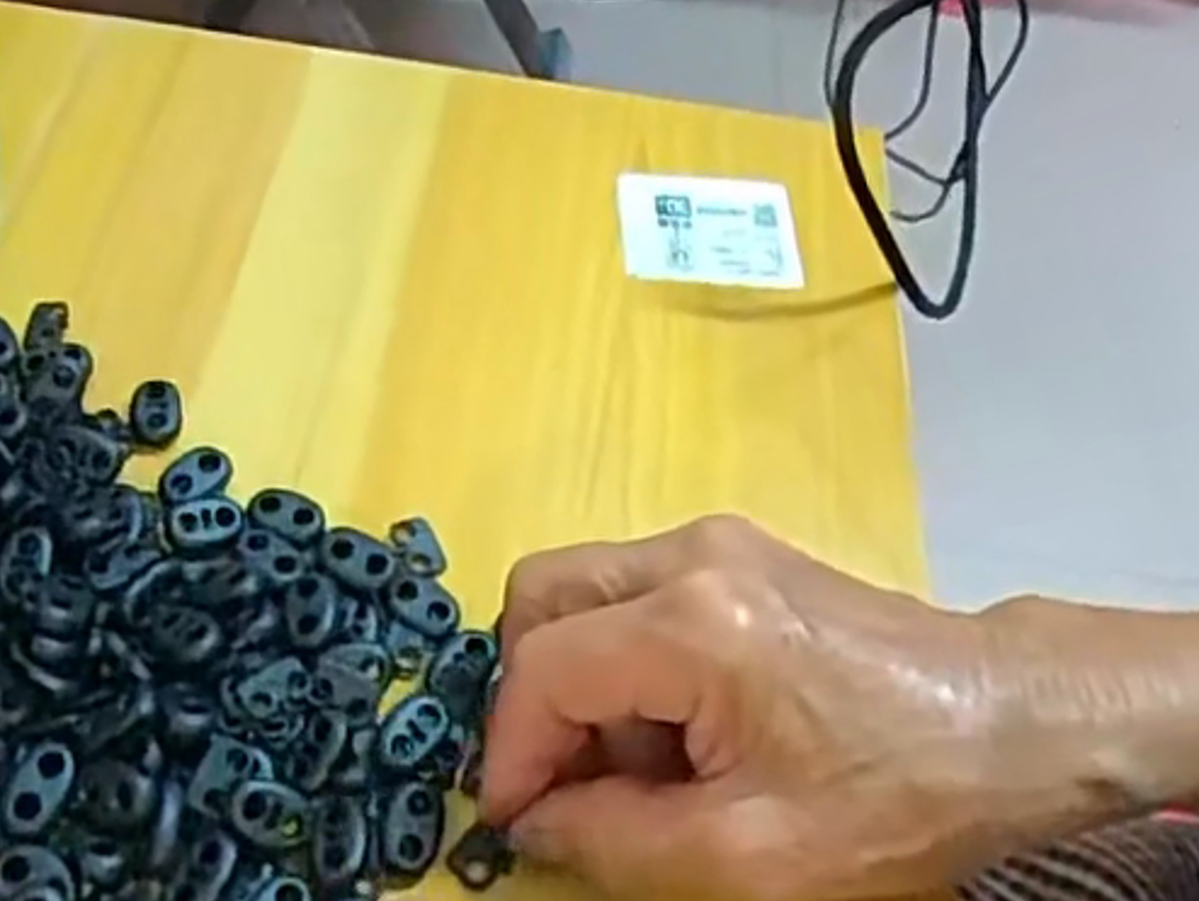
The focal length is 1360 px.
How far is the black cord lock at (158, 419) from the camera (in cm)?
40.2
